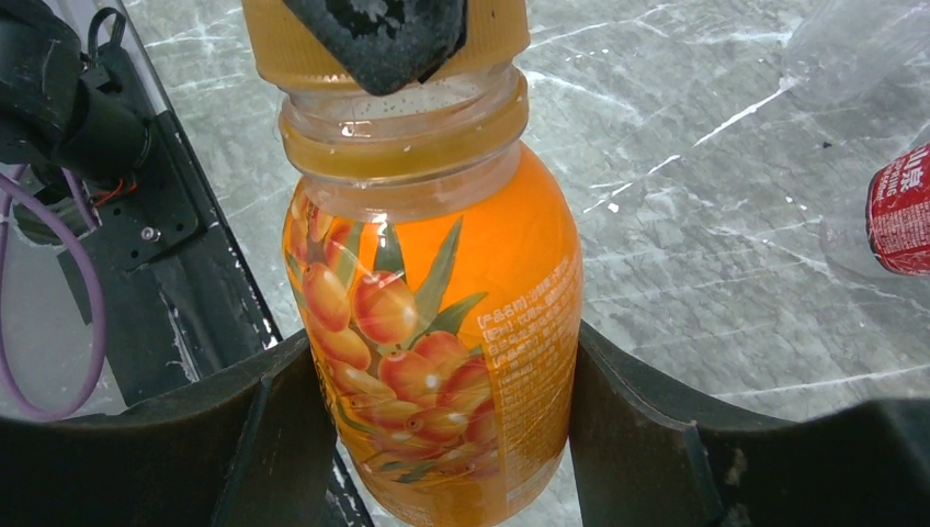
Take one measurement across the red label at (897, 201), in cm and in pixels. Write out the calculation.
Actual size ≈ 6.6 cm
Edge pixels: (897, 158), (897, 272)
Size in pixels = 272 - 158 = 114 px
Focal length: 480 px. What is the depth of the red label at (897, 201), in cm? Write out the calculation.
Depth = focal length * actual size / size in pixels = 480 * 6.6 / 114 = 27.8 cm
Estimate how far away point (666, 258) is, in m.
0.333
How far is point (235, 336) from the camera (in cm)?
34.9
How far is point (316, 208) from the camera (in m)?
0.077
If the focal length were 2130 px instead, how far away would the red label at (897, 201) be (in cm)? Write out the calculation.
Depth = focal length * actual size / size in pixels = 2130 * 6.6 / 114 = 123.3 cm
